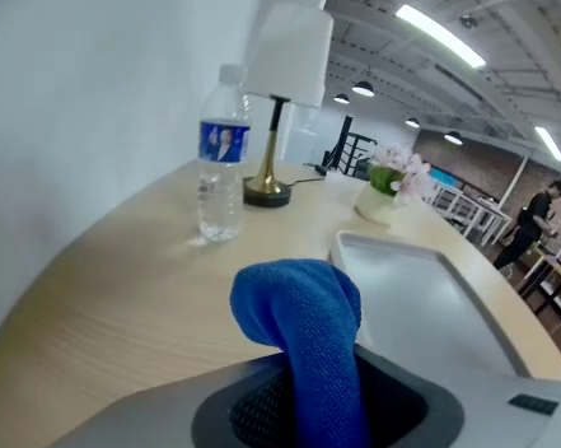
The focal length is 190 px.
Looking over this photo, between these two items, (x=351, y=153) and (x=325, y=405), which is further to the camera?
(x=351, y=153)

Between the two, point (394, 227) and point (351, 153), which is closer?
point (394, 227)

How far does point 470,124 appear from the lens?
146.39 inches

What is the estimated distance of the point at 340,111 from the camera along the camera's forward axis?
496.5 centimetres

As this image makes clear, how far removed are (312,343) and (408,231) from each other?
0.513 meters

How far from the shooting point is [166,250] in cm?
26.1

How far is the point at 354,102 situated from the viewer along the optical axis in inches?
192.11

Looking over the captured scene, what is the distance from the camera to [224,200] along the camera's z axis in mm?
269

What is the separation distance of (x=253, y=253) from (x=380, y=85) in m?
6.551

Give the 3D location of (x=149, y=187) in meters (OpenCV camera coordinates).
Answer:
(-0.304, -0.089, 0.424)

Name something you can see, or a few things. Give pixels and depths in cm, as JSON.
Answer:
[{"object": "blue cloth", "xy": [302, 304], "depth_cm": 8.0}]

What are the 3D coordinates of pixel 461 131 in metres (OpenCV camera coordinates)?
(5.116, -3.029, 4.001)

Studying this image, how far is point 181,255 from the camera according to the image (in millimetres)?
258

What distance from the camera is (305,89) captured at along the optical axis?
30.5cm

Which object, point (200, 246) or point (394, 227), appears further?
point (394, 227)

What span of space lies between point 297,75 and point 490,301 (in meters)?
0.588

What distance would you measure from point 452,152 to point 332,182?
21.280ft

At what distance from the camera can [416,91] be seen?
3.924m
